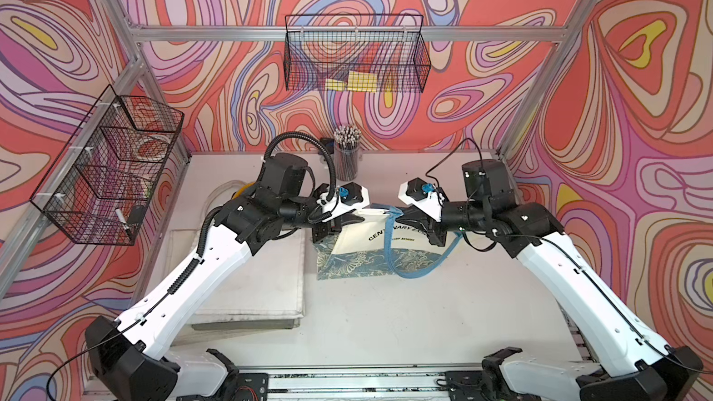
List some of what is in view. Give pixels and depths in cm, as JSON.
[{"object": "olive green canvas bag", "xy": [227, 324], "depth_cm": 80.7}, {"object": "yellow sticky notes", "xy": [356, 81], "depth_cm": 93.3}, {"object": "aluminium frame crossbar", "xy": [171, 32], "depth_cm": 91.0}, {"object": "black cup of sticks", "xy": [348, 138], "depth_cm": 101.7}]
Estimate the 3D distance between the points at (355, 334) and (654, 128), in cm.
79.0
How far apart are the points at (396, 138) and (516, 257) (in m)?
0.77
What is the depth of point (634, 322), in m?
0.41
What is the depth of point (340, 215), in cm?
58.1
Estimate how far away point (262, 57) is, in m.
0.99
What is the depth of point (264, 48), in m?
0.97
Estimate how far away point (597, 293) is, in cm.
43.7
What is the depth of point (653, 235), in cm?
68.3
